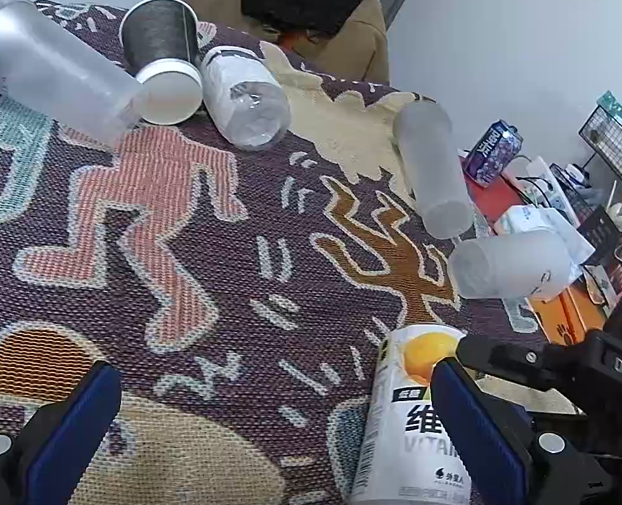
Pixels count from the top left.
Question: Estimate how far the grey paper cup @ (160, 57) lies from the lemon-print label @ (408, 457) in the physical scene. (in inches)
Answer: I'd say 13.3 inches.

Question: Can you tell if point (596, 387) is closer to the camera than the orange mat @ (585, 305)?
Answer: Yep

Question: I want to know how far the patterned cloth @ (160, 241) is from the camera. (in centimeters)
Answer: 24.2 centimeters or so.

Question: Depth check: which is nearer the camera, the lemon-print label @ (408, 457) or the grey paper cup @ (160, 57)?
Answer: The nearer one is the lemon-print label.

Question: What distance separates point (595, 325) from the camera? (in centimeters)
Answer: 55.1 centimeters, roughly.

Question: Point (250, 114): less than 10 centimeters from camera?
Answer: Nope

